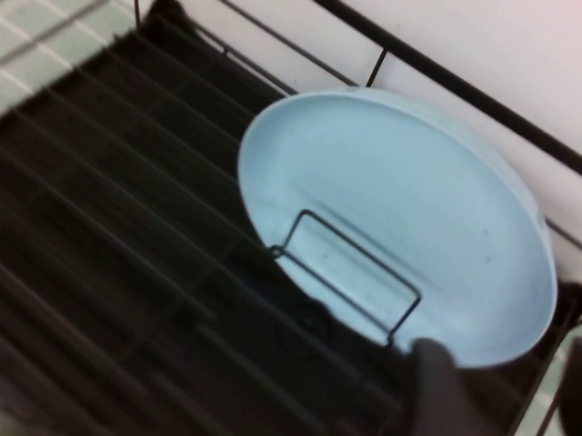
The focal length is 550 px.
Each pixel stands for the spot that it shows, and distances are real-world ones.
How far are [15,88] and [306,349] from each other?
0.327 metres

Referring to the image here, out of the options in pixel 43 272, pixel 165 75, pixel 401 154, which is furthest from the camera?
pixel 165 75

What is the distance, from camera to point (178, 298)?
39.3 cm

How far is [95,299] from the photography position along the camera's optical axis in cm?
38.5

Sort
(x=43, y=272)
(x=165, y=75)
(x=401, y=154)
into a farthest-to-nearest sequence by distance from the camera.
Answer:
(x=165, y=75) → (x=43, y=272) → (x=401, y=154)

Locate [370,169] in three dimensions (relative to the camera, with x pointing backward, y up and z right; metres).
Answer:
(-0.321, 0.032, 0.051)

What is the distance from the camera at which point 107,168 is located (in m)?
0.439

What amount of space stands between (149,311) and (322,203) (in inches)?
5.61

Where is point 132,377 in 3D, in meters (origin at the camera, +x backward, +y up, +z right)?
(-0.361, -0.100, -0.099)

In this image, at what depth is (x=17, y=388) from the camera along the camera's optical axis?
0.345 metres

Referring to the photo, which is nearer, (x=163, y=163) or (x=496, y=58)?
(x=496, y=58)

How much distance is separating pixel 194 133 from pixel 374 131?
0.215 meters

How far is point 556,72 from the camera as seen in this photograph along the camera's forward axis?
315 mm

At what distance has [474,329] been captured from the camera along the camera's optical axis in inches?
13.10

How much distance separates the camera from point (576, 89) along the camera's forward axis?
31.4 cm

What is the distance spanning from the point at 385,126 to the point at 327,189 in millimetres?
66

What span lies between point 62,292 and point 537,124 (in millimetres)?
332

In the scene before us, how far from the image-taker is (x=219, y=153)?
468 millimetres

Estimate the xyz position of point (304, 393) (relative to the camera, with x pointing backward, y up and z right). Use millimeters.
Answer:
(-378, -117, 14)

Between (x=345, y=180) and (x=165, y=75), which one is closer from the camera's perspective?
(x=345, y=180)

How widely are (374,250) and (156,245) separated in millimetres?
164

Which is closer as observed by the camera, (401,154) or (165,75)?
(401,154)

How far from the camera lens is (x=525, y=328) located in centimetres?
30.2
